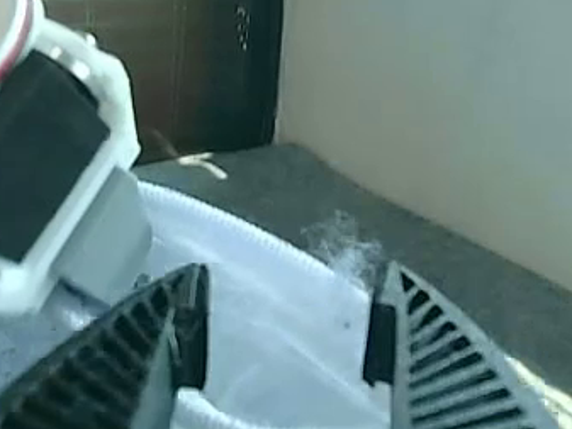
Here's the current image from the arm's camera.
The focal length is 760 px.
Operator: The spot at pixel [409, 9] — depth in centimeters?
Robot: Approx. 62.4 cm.
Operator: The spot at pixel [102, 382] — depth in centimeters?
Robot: Approx. 10.0 cm.
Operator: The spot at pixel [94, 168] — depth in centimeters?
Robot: Approx. 15.1 cm.
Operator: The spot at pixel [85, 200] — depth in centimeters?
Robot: Approx. 15.3 cm.
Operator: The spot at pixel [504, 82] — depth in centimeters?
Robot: Approx. 57.0 cm.
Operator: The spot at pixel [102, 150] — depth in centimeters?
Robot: Approx. 15.2 cm.
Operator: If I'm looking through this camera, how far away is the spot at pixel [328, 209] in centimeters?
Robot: Approx. 65.2 cm.
